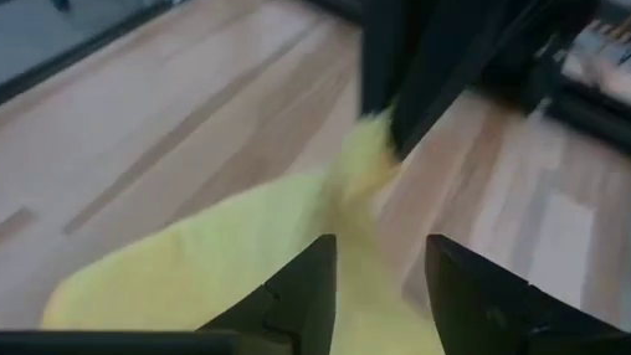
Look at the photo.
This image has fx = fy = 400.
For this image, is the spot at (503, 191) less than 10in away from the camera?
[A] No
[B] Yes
A
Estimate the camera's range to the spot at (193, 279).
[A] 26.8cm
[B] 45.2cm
A
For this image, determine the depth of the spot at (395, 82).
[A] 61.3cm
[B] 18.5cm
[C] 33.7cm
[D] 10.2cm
D
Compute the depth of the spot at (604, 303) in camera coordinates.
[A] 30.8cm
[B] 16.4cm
A
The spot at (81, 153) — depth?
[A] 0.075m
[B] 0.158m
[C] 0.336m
C
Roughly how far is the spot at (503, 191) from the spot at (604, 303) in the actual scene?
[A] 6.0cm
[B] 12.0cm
B
